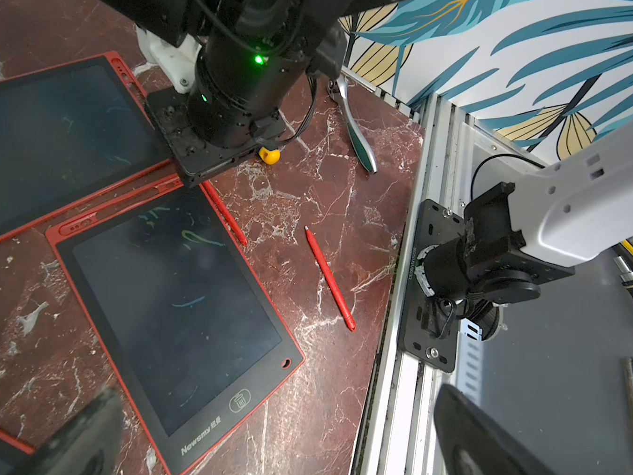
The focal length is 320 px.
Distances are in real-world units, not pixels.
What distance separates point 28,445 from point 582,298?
0.685m

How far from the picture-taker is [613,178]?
0.230m

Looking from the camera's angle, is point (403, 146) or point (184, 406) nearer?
point (184, 406)

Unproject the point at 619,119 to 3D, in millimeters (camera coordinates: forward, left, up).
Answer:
(535, -455, 170)

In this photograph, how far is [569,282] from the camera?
1.755ft

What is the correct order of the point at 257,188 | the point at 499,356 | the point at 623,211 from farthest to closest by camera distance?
the point at 499,356
the point at 257,188
the point at 623,211

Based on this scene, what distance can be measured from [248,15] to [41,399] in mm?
288

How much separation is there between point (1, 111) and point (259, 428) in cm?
36.8

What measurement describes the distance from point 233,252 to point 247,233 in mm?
28

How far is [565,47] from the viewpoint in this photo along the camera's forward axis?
46.9 cm

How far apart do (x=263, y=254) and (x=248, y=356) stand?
0.097m

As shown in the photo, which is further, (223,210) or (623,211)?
(223,210)

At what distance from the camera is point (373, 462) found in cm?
32.4

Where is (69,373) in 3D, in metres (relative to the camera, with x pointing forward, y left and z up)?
(0.233, 0.197, -0.101)

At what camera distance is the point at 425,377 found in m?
0.379

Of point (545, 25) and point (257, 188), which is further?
point (545, 25)

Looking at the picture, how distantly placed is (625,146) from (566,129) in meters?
0.414

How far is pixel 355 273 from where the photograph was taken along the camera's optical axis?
381mm

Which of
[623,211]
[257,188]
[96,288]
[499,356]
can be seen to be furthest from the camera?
[499,356]

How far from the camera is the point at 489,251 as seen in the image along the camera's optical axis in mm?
303

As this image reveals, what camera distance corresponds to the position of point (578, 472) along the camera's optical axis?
1.387ft

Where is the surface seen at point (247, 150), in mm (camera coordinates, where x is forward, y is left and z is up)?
(251, 58, 67)

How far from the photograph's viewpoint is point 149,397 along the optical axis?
0.251 meters
